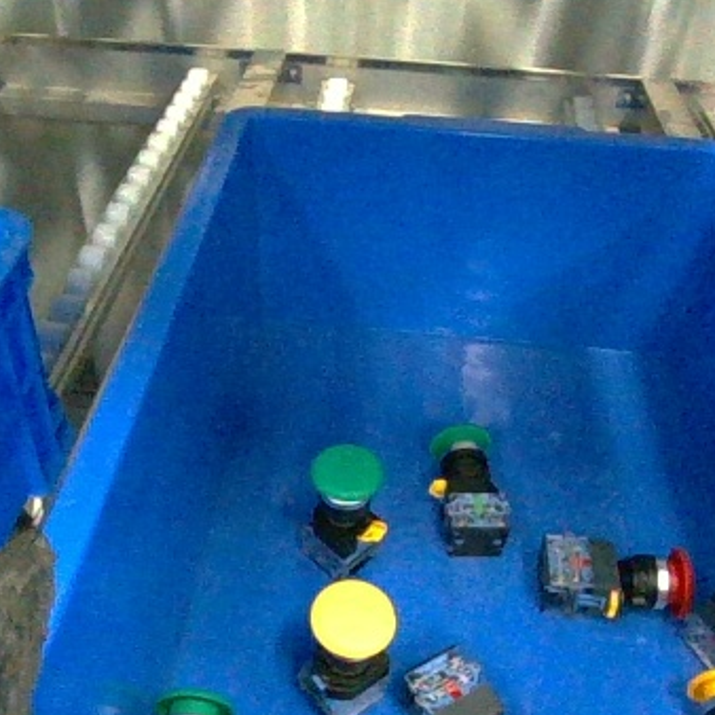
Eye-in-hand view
open gripper how much for the yellow button at <352, 616> (centimeters)?
Answer: 4.2
